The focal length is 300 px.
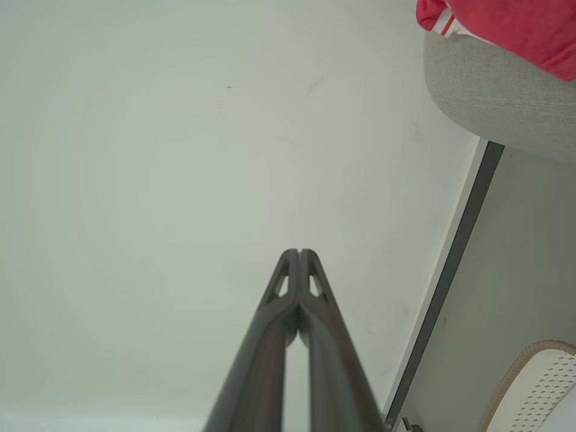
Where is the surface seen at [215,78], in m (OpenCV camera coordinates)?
(-0.138, -0.259, 0.577)

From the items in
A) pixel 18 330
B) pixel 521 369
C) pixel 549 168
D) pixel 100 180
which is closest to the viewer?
pixel 521 369

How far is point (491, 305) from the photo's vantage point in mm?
632

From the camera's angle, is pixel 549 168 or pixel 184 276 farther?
pixel 184 276

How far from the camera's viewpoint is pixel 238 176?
2.122 ft

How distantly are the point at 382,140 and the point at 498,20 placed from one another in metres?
0.476

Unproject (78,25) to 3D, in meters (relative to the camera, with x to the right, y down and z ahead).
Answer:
(-0.373, -0.338, 0.543)

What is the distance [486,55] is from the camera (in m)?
0.233

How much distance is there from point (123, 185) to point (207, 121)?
0.775 ft

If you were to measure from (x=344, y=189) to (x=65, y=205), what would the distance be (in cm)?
62.2

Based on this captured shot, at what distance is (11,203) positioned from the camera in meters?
0.656

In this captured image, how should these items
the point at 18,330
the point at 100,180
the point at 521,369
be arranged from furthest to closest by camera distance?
the point at 18,330
the point at 100,180
the point at 521,369

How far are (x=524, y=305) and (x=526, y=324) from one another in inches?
1.49

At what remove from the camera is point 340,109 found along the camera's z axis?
0.598 m

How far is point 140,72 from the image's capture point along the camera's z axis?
22.56 inches

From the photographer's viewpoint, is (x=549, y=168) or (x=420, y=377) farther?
(x=420, y=377)

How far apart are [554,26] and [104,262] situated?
0.846 meters

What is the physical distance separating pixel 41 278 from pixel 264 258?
1.834 feet

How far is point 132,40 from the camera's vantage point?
55.3 centimetres

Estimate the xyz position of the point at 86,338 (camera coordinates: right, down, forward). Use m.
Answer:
(-0.569, 0.345, 0.807)

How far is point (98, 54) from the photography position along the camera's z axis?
0.561m

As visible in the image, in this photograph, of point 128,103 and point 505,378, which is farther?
point 128,103

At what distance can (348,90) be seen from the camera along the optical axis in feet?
1.920
